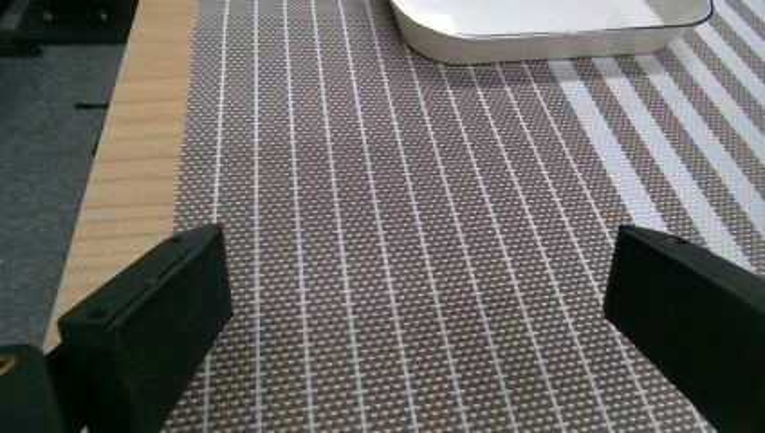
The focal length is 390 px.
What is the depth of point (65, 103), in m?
0.95
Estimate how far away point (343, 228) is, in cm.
12.4
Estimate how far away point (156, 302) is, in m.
0.06
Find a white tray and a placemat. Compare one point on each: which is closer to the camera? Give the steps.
White tray: at (540, 20), depth: about 18.9 cm
Placemat: at (421, 186), depth: about 13.4 cm
Depths: 13.4 < 18.9
Answer: placemat
